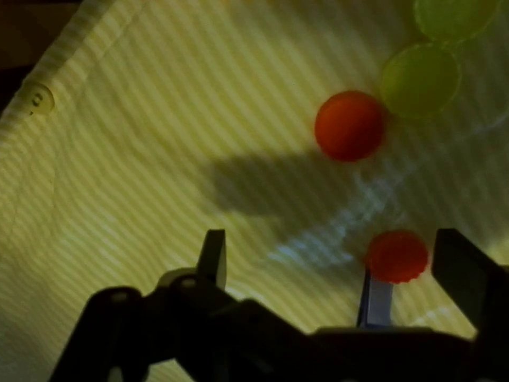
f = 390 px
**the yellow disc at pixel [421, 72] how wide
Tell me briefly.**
The yellow disc at pixel [421, 72]: about 3.1 centimetres.

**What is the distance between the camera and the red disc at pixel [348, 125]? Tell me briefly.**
17.7 centimetres or so.

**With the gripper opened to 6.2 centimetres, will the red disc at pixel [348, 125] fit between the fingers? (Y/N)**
Y.

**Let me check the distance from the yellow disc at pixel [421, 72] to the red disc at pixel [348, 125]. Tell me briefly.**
3.6 centimetres or so.

